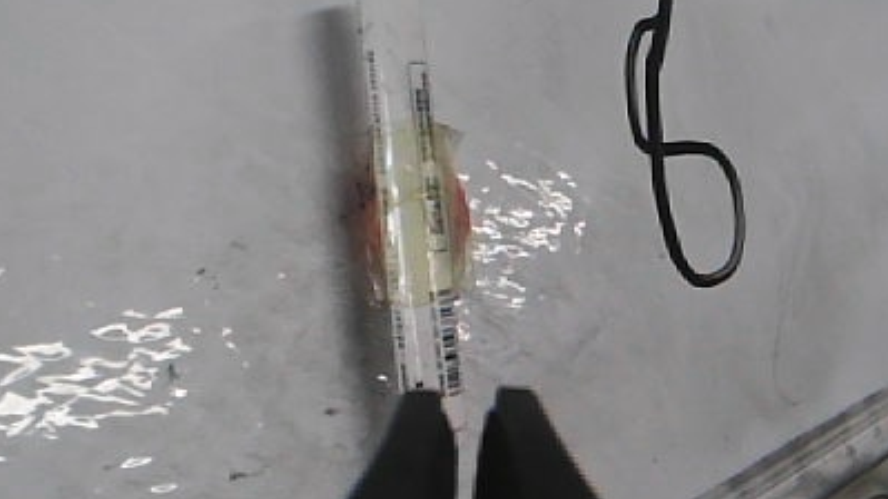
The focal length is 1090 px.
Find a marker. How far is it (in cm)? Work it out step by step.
Location: (415, 206)
Edge pixels: (376, 191), (441, 184)
Size in pixels = √((441 − 376)² + (191 − 184)²) = 65 px
True size ≈ 1.5 cm
Distance = focal length × true size / size in pixels = 1090 × 1.5 / 65 = 25.2 cm
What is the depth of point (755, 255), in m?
0.35
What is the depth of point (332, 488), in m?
0.25
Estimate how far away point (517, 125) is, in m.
0.30
